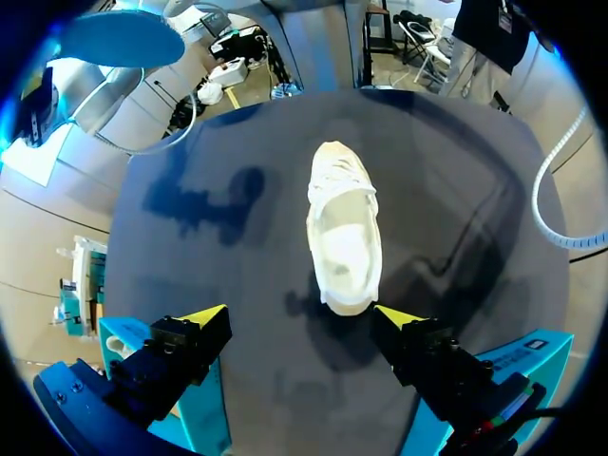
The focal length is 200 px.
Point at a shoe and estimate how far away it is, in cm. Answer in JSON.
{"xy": [344, 233], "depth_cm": 29.7}
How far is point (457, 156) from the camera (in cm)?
31.8
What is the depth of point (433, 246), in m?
0.30
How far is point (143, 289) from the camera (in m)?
0.43
